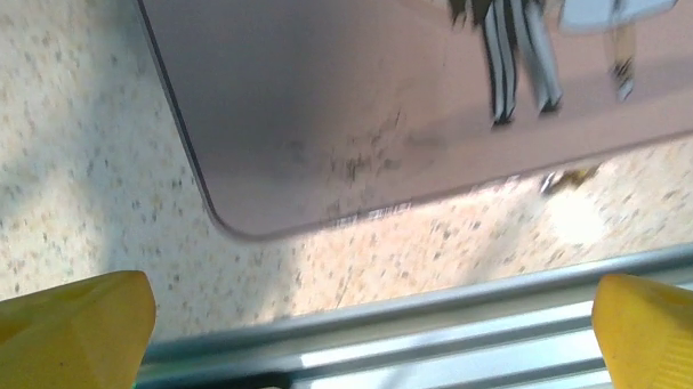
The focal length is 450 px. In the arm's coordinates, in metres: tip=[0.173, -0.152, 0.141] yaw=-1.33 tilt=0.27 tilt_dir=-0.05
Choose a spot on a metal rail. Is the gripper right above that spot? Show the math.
Metal rail: at (457, 341)
Going straight down, the gripper lands at: (360, 209)
Error right in the picture ≈ 0.059 m
Error up in the picture ≈ -0.117 m
Picture right, in the arm's axes = (cos(yaw), sin(yaw)) = (cos(-1.33), sin(-1.33)) = (0.238, -0.971)
Picture up, in the arm's axes = (-sin(yaw), cos(yaw)) = (0.971, 0.238)
Move = error right × picture right + error up × picture up = 0.059 × (0.238, -0.971) + (-0.117) × (0.971, 0.238) = (-0.100, -0.085) m
New position = tip + move = (0.173, -0.152) + (-0.100, -0.085) = (0.073, -0.237) m
Distance to move = √((-0.100)² + (-0.085)²) = 0.131 m
Lined up (within 0.02 m)? 0.131 ≥ 0.02, so no
